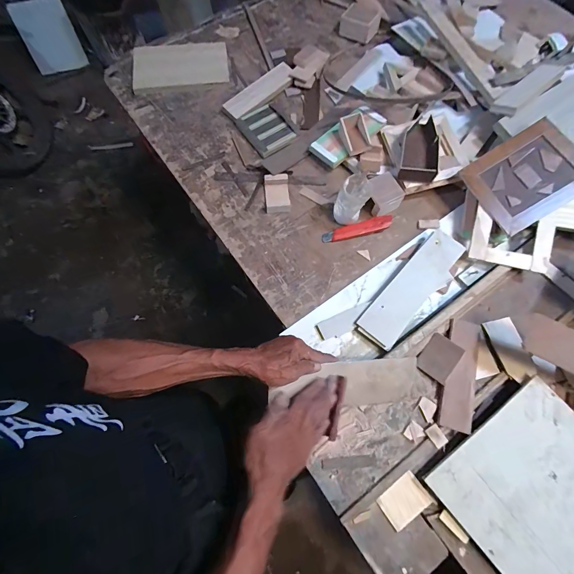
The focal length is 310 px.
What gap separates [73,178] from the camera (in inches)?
59.84

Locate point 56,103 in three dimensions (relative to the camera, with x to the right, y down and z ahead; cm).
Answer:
(-118.6, -94.1, 156.9)

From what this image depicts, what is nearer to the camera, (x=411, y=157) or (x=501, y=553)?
(x=501, y=553)

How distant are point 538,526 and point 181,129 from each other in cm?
100.3

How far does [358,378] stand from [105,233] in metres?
1.485

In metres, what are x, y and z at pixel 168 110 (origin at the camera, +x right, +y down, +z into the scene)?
(-0.286, -0.426, 0.738)

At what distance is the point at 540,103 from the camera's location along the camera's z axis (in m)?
0.639

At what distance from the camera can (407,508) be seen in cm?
48.1

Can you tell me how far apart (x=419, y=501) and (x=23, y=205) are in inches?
74.80

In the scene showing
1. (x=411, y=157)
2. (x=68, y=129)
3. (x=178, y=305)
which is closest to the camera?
(x=411, y=157)

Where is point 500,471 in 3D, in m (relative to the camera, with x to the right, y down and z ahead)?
(0.337, 0.290, 0.481)

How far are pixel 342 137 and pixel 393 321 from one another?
0.411m

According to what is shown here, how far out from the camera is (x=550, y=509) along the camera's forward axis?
46.2 centimetres

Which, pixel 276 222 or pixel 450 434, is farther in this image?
pixel 276 222

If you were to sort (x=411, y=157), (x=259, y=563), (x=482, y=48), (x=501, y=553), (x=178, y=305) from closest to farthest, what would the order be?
1. (x=259, y=563)
2. (x=501, y=553)
3. (x=411, y=157)
4. (x=482, y=48)
5. (x=178, y=305)

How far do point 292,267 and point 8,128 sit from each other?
162.4 centimetres

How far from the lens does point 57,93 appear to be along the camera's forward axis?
1.567 m

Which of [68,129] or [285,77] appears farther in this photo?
[68,129]

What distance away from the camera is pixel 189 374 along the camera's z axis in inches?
16.02

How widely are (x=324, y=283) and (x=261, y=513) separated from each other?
1.267ft

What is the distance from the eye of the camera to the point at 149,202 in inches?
63.76

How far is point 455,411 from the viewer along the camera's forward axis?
20.26 inches

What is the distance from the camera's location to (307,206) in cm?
66.5
